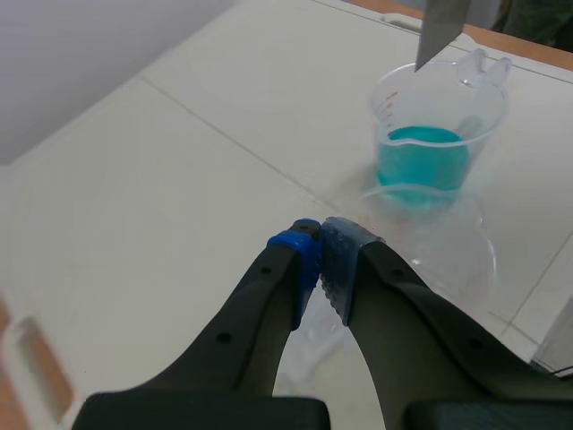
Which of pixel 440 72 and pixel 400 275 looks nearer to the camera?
pixel 400 275

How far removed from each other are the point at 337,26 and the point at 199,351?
516 mm

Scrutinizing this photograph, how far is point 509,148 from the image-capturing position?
0.330 metres

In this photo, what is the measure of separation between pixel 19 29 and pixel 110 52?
0.124 m

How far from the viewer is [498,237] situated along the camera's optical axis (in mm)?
286

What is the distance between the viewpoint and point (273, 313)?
8.4 centimetres

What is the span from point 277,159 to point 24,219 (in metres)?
0.296

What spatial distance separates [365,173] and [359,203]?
37 mm

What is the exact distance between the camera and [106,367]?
11.46 inches

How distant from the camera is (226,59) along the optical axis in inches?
19.21

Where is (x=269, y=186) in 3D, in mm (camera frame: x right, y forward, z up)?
(-21, 361, 36)

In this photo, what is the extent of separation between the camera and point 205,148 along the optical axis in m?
0.406

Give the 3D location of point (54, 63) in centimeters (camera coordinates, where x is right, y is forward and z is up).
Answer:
(-36.0, 53.2, 24.3)

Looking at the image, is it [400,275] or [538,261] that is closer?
[400,275]

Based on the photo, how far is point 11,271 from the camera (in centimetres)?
36.1

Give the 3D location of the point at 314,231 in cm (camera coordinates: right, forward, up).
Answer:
(0.9, 12.0, -0.3)

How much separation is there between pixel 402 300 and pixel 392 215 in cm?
24.6

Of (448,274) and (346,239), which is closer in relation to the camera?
(346,239)

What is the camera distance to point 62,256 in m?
0.361

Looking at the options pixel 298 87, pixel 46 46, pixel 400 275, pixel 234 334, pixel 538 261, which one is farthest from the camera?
pixel 46 46

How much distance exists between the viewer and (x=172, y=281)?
324 mm

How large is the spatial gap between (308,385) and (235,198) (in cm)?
19.1

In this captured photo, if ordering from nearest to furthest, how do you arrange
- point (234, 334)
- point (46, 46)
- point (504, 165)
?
point (234, 334), point (504, 165), point (46, 46)
